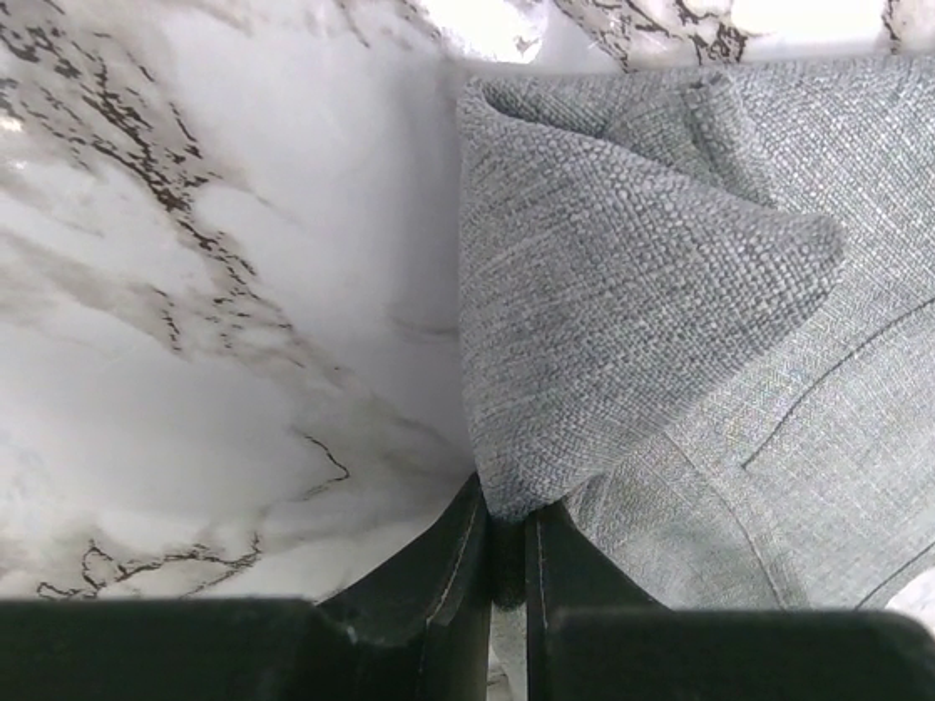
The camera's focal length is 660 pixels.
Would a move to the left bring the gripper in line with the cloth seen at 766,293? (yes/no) No
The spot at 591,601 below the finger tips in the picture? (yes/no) Yes
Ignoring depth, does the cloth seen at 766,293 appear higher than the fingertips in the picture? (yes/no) Yes
